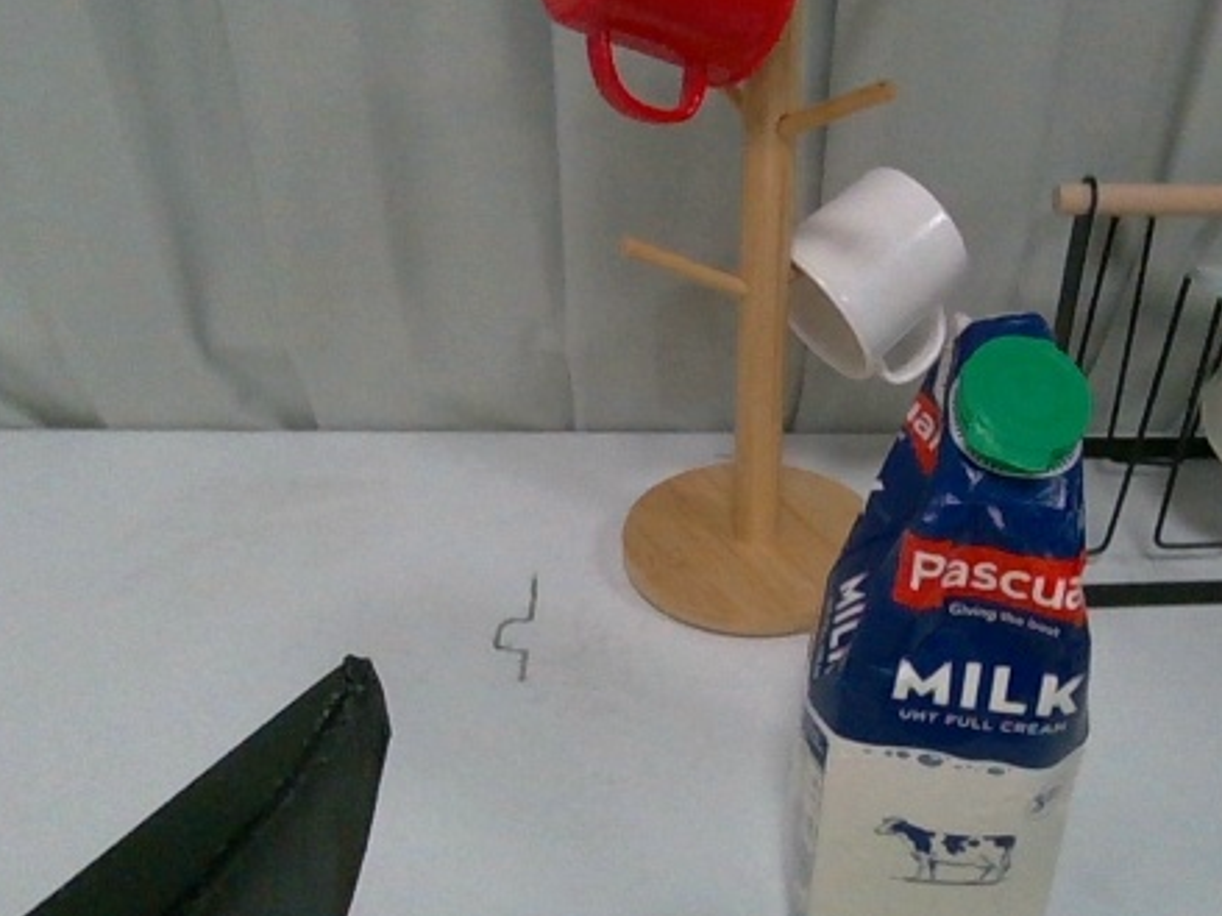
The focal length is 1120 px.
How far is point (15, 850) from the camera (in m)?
0.39
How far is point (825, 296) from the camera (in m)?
0.47
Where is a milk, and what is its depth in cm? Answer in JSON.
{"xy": [947, 719], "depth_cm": 27.2}
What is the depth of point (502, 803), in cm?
40.9
